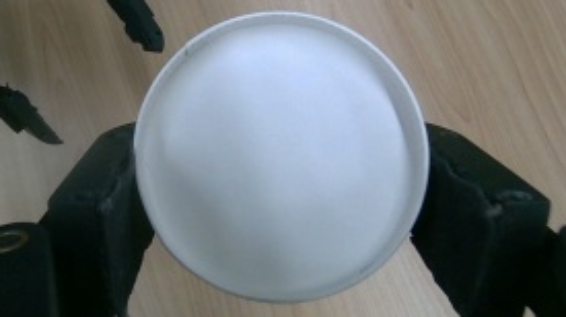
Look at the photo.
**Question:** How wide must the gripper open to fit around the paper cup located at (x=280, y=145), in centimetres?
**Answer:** Looks like 5.3 centimetres.

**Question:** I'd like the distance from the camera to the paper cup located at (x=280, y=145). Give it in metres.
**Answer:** I'd estimate 0.084 metres.

